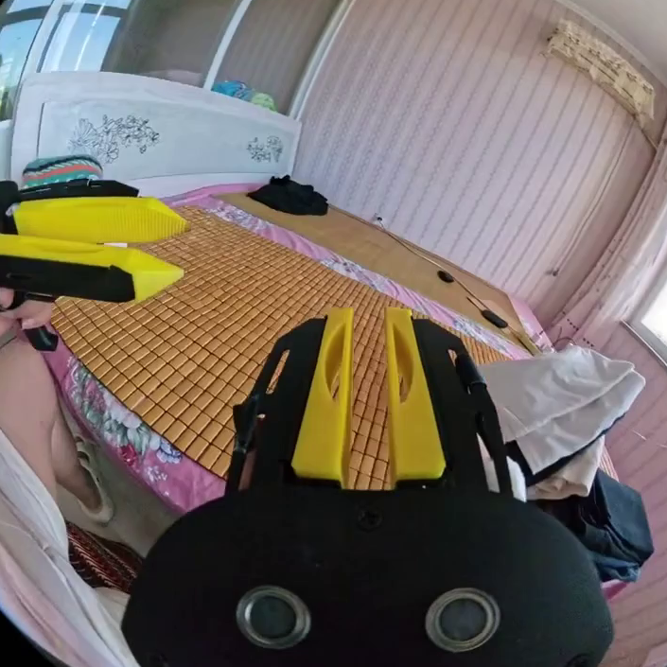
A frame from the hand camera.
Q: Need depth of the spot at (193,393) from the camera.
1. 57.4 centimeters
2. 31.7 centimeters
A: 1
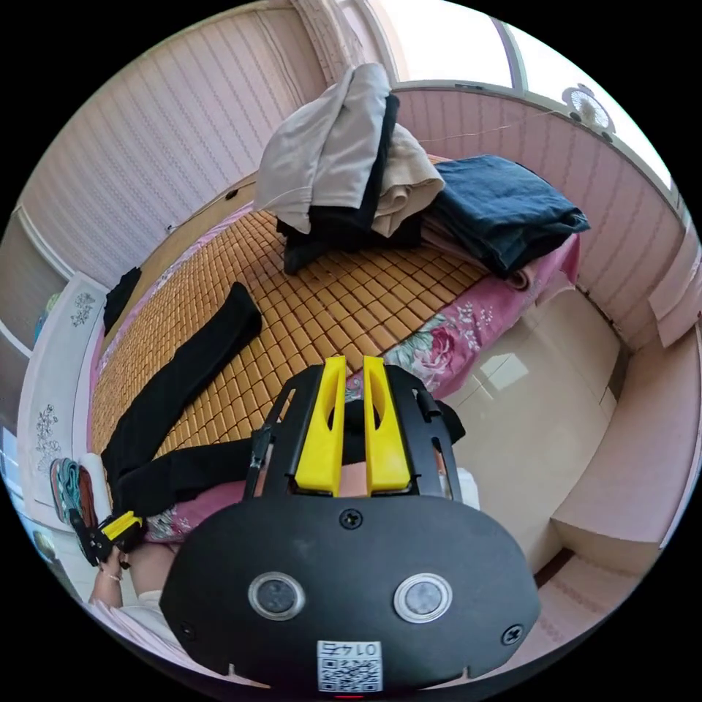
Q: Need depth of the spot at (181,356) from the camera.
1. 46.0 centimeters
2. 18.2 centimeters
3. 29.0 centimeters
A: 1
